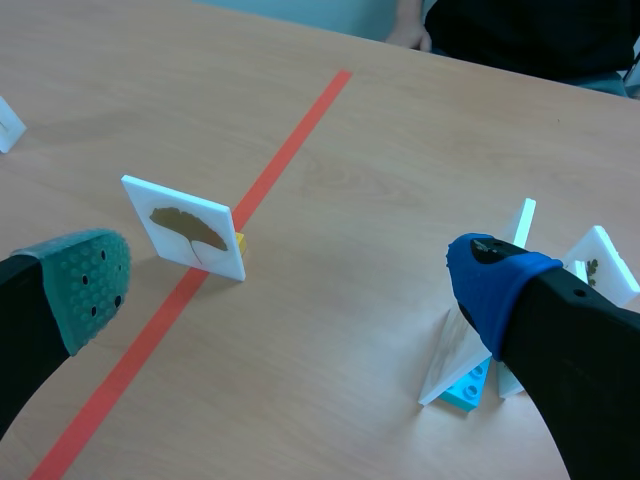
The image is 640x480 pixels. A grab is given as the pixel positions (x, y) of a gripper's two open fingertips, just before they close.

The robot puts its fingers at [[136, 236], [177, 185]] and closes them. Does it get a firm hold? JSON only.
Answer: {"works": true}

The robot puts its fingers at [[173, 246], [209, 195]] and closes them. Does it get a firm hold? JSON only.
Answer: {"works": true}

